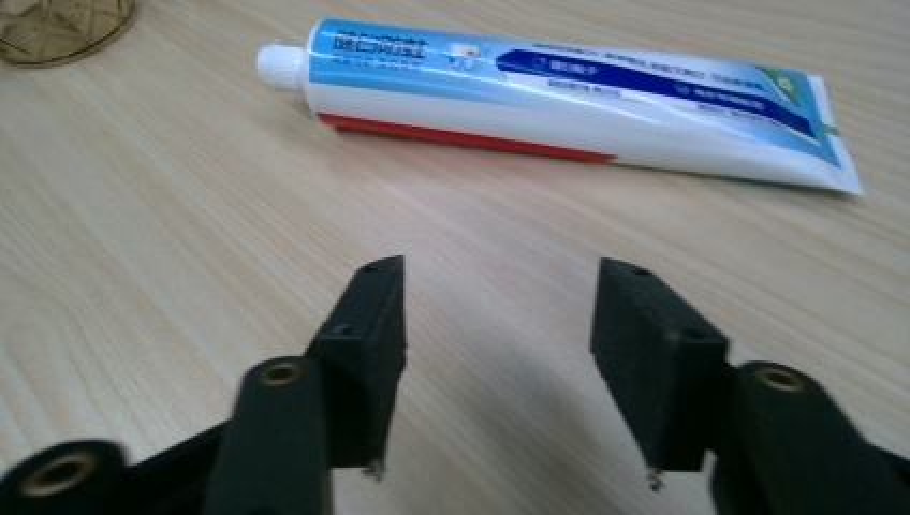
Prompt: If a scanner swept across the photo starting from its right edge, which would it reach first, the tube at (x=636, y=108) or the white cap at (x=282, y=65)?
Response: The tube.

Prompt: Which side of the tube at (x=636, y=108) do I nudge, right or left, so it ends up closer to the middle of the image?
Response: Right.

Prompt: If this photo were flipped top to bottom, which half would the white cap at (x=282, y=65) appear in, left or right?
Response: Left.

